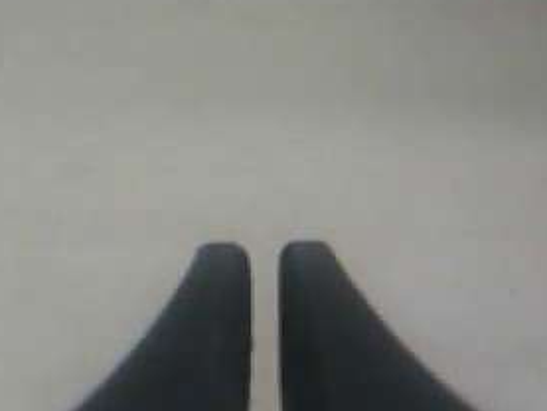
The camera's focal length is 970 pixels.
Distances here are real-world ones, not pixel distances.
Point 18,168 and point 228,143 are 10.1cm apart.
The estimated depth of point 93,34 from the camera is 57.6cm.
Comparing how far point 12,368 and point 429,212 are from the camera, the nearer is point 12,368.
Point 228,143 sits 47.6cm from the camera.
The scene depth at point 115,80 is 53.0cm.
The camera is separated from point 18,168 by 46.7cm.
